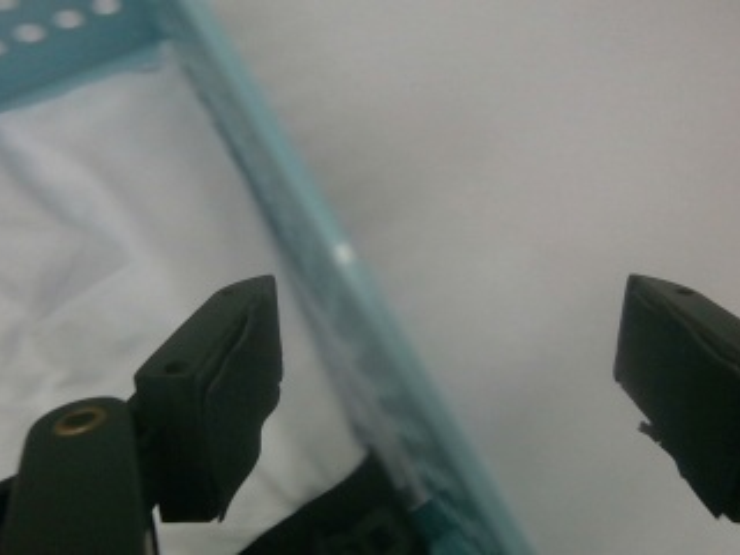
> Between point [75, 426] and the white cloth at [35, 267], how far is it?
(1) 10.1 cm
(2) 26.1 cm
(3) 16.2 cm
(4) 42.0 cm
3
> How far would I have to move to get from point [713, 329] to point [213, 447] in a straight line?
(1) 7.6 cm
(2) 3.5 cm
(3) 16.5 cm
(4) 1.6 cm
1
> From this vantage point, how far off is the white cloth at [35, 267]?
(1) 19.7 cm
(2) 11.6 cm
1
